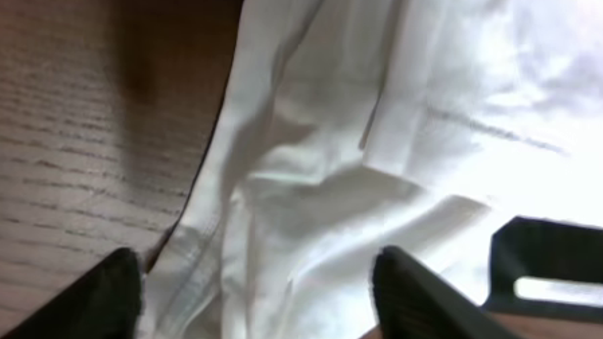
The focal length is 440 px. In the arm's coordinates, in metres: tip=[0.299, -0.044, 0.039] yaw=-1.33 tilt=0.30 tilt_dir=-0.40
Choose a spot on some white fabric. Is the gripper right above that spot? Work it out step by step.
White fabric: at (296, 213)
Where the gripper would land: (230, 193)
Gap right in the image ≈ 0.019 m
Gap up in the image ≈ -0.006 m
Image right, in the arm's axes = (cos(yaw), sin(yaw)) = (cos(-1.33), sin(-1.33)) = (0.238, -0.971)
Image up, in the arm's axes = (-sin(yaw), cos(yaw)) = (0.971, 0.238)
Move = gap right × image right + gap up × image up = 0.019 × (0.238, -0.971) + (-0.006) × (0.971, 0.238) = (-0.001, -0.020) m
New position = tip + move = (0.299, -0.044) + (-0.001, -0.020) = (0.298, -0.064) m
Length of the move = √((-0.001)² + (-0.020)²) = 0.02002 m
Lined up (within 0.02 m)? 0.02002 ≥ 0.02, so no
